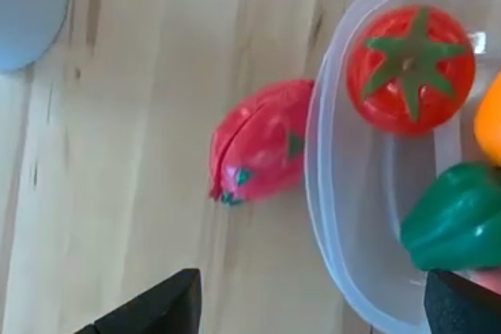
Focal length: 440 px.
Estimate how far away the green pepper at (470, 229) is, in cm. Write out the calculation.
True span ≈ 4.6 cm
Endpoints: (470, 162), (470, 270)
Span in pixels = 270 - 162 = 108 px
Depth = focal length × true span / span in pixels = 440 × 4.6 / 108 = 18.7 cm
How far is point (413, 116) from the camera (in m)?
0.186
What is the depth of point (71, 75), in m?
0.281
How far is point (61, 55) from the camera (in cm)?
28.2
